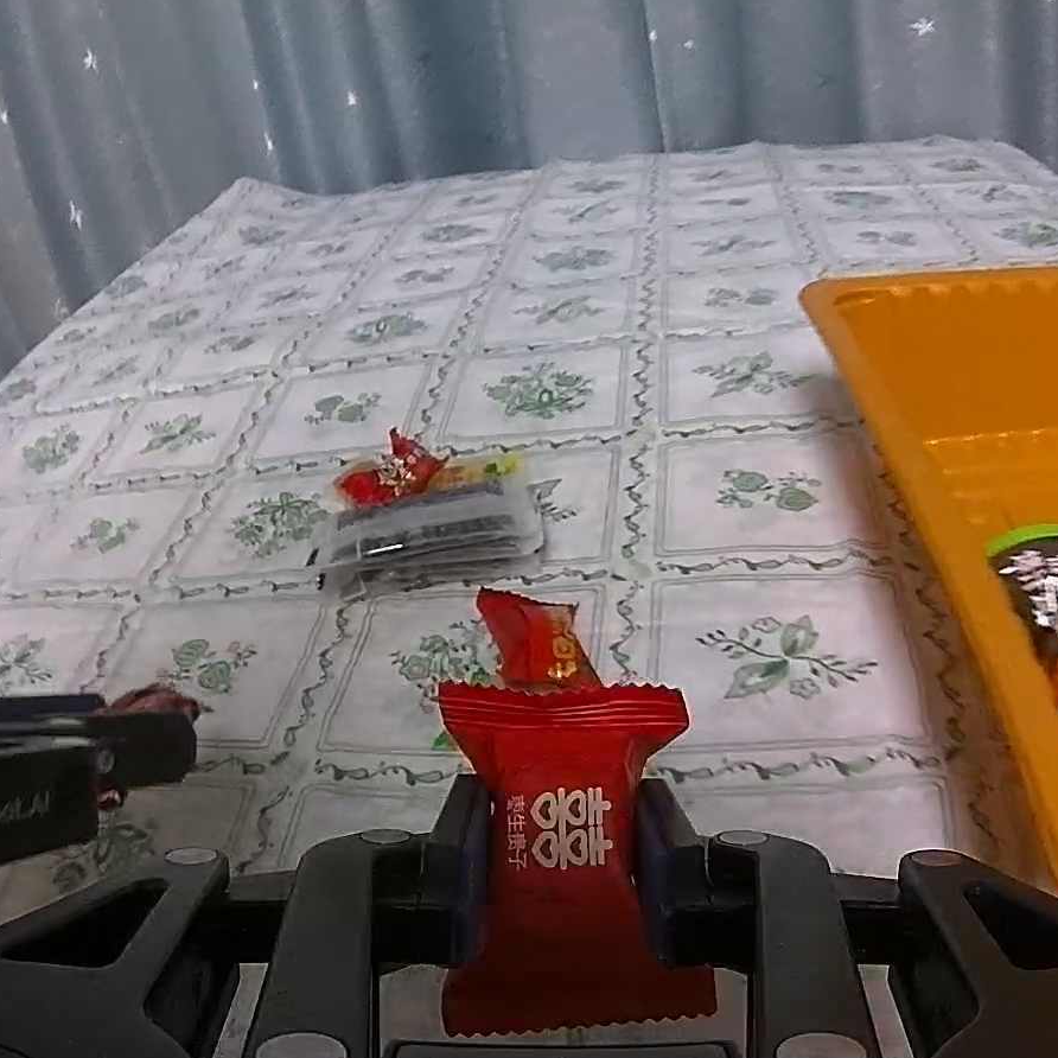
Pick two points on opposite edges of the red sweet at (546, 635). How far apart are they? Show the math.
Actual size ≈ 2.4 cm
Edges: (498, 651), (573, 627)
Size in pixels = sqrt((573 - 498)^2 + (651 - 627)^2) = 79 px
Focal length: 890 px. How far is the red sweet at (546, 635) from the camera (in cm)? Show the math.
Depth = focal length * actual size / size in pixels = 890 * 2.4 / 79 = 27.0 cm
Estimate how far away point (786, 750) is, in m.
0.24
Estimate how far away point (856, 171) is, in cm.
63.1
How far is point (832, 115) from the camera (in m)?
0.76
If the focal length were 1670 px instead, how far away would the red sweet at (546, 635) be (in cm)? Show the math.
Depth = focal length * actual size / size in pixels = 1670 * 2.4 / 79 = 50.7 cm
